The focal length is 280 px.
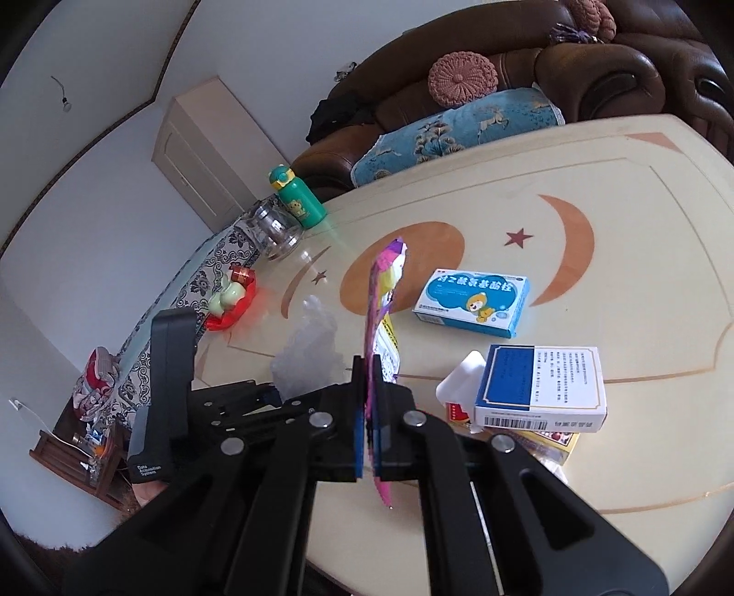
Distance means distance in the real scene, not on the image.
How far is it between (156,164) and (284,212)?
328.9 centimetres

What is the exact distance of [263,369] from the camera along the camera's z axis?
1.412 ft

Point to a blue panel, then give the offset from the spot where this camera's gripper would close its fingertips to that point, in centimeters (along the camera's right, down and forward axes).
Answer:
[508,378], offset (8.9, 1.6, 3.0)

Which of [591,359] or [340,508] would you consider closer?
[591,359]

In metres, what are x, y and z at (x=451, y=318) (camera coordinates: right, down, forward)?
(0.081, 0.023, 0.266)

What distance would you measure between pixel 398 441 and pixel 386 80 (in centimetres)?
176.9

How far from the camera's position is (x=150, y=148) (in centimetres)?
239.2

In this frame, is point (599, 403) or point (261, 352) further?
point (261, 352)

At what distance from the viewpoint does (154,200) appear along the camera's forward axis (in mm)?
2532

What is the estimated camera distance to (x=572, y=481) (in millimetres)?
122

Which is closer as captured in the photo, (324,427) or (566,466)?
(324,427)

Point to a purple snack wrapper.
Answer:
(380,311)

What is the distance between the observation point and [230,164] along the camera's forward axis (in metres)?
2.08

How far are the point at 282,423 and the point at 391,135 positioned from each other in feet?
4.69

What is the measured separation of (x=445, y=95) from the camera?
3.502 feet

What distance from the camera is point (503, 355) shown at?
0.18 metres

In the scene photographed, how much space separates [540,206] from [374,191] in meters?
0.47

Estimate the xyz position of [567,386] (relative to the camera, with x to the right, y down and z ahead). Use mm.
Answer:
(121, 55, 133)

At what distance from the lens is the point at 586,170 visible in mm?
304
